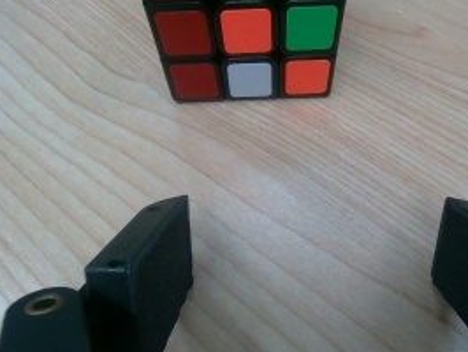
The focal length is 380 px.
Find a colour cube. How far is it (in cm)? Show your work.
Position in the image: (247, 50)
Edge pixels: (159, 49), (336, 49)
Size in pixels = 336 - 159 = 177 px
Real size ~ 5.5 cm
Distance from the camera = focal length * real size / size in pixels = 380 * 5.5 / 177 = 11.8 cm
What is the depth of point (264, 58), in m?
0.121
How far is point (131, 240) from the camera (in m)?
0.066
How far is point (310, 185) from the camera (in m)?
0.118
